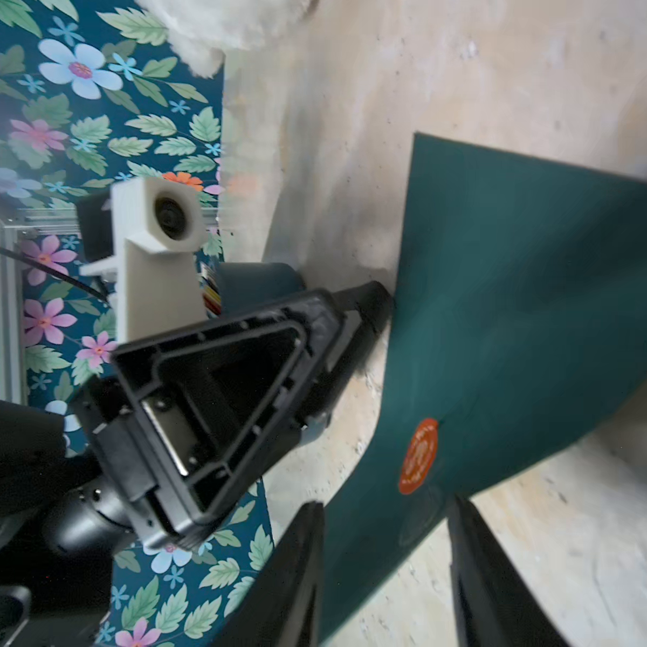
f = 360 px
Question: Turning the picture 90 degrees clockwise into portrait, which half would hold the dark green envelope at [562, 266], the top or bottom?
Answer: Bottom.

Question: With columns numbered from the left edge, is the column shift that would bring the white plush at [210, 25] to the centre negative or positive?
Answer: Positive.

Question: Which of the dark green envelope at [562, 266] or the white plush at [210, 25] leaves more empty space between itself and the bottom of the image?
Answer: The white plush.

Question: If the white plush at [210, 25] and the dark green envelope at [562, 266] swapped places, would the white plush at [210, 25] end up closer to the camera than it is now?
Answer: Yes.

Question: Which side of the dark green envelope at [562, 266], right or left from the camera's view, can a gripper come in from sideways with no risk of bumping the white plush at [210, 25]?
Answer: Right.

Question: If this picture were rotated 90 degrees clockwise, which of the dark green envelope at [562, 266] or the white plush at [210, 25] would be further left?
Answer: The dark green envelope.

